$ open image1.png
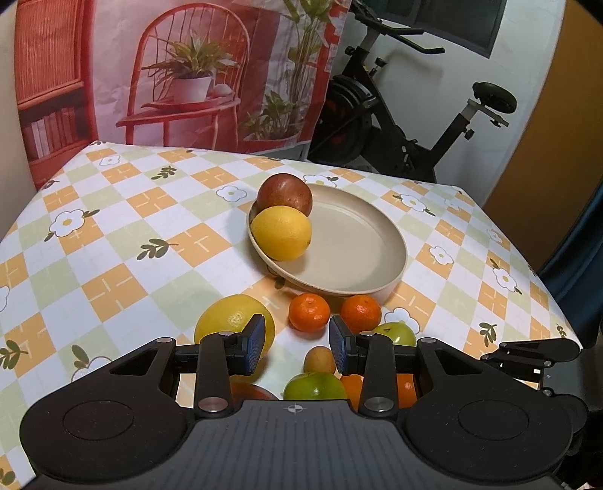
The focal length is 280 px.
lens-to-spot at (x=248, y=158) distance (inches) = 19
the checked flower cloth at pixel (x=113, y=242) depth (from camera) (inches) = 11
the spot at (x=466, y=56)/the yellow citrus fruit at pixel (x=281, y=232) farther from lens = spot at (x=466, y=56)
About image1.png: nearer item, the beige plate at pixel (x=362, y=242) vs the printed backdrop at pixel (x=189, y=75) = beige plate
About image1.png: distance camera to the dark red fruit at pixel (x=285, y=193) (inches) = 12
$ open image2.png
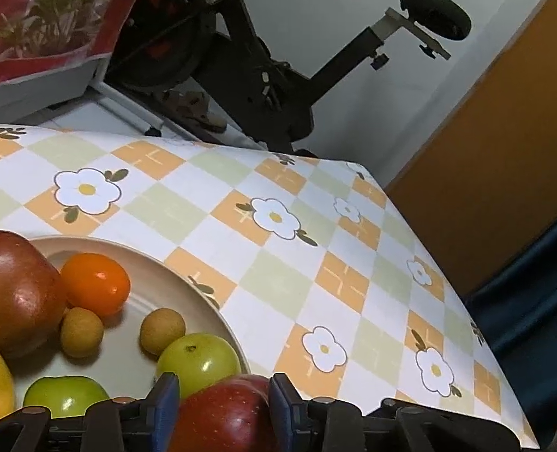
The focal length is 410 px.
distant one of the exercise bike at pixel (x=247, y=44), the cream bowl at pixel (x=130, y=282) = exercise bike
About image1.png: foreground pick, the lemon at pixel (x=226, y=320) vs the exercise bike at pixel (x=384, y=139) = lemon
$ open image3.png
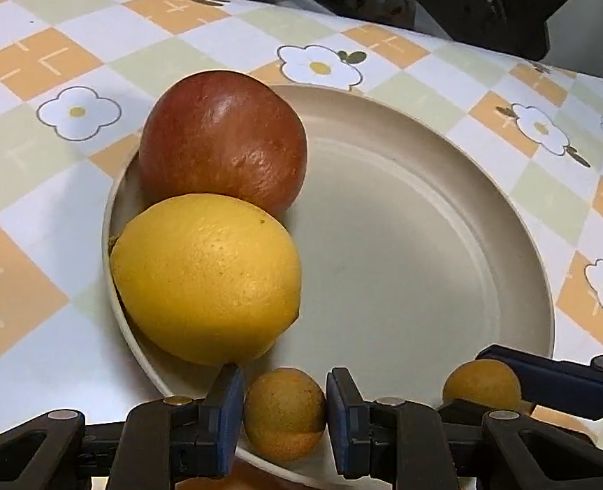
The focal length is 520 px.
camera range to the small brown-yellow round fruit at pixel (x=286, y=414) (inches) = 6
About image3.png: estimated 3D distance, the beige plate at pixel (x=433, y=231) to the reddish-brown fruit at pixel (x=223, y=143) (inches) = 5
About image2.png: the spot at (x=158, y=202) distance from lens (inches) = 13
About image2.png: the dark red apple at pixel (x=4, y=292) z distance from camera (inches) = 6
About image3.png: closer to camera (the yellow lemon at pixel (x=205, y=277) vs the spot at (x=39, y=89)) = yellow lemon at pixel (x=205, y=277)
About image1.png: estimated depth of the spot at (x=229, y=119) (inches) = 36
